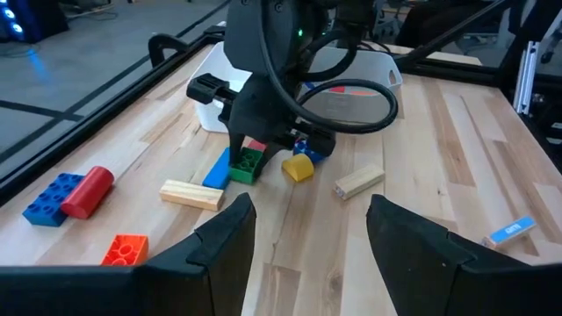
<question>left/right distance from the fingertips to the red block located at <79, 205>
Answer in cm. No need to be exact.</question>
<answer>Left: 24 cm.</answer>
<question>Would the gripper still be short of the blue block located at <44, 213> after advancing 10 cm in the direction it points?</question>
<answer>Yes.</answer>
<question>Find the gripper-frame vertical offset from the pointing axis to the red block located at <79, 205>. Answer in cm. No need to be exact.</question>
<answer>Down: 10 cm.</answer>
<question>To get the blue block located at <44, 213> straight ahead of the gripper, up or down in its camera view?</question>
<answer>Down.</answer>
